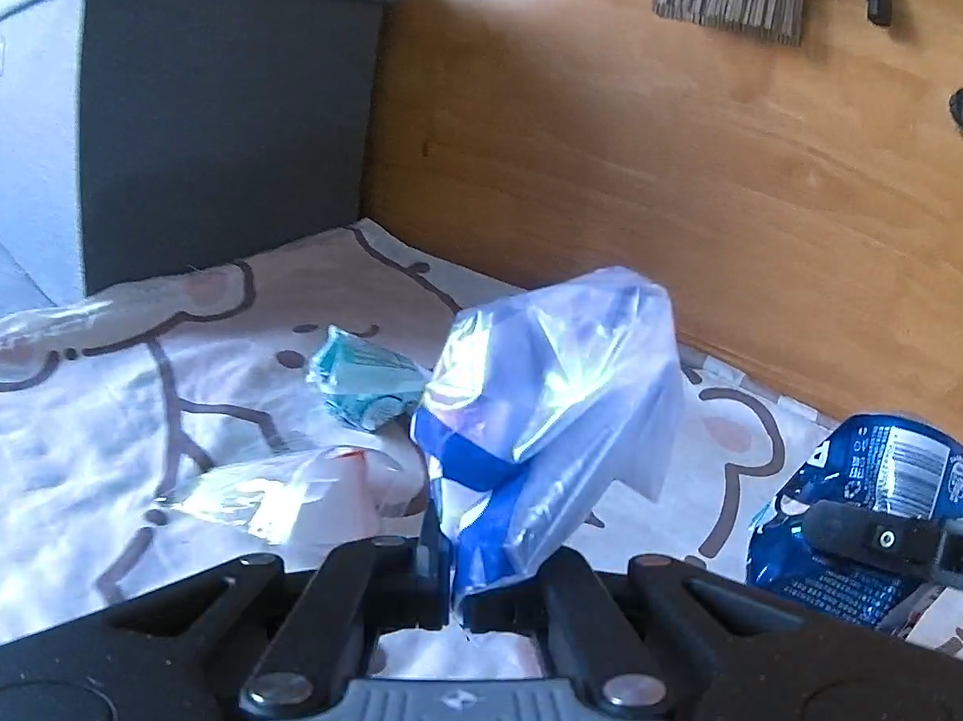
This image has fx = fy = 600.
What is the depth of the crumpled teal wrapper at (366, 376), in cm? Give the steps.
Actual size ≈ 5.5 cm
Opposite edges: (346, 423), (380, 345)
Apparent size = √((380 - 346)² + (423 - 345)²) = 85 px
Depth = focal length · actual size / apparent size = 600 · 5.5 / 85 = 38.8 cm
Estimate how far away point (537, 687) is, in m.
0.060
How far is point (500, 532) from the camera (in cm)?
9.5
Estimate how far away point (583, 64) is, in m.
0.500
